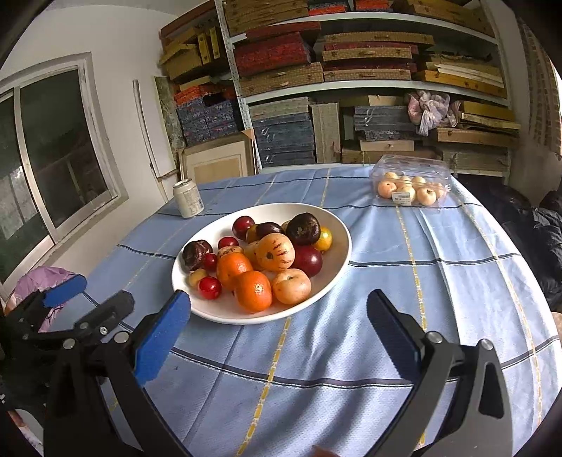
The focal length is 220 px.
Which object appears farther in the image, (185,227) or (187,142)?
(187,142)

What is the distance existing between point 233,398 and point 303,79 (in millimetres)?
1387

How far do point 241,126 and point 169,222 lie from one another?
113.0 cm

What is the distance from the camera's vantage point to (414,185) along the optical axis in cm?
37.3

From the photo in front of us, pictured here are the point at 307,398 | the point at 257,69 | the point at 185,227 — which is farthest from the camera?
the point at 257,69

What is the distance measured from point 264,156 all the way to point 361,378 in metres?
1.45

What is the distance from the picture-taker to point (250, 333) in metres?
0.22

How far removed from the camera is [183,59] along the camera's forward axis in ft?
3.79

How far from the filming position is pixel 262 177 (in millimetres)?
652

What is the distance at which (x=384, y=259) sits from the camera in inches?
10.88

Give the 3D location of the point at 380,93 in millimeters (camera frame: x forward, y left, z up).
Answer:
(1064, -633, 854)

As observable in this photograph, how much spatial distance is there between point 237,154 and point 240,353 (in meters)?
1.34

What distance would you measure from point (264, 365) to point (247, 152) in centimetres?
133.3

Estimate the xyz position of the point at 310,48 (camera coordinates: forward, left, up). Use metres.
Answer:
(1.013, -0.190, 1.144)

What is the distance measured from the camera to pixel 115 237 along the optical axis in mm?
1093

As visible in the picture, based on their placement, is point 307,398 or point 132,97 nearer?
point 307,398

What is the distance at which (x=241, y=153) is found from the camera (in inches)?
53.10

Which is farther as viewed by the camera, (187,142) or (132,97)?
(187,142)

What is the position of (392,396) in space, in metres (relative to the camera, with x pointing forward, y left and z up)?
(0.127, -0.098, -0.146)

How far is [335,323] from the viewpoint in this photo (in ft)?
0.69

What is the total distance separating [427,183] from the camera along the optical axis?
1.142ft

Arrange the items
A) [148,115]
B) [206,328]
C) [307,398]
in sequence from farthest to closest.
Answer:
[148,115] → [206,328] → [307,398]

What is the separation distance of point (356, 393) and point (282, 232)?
216mm
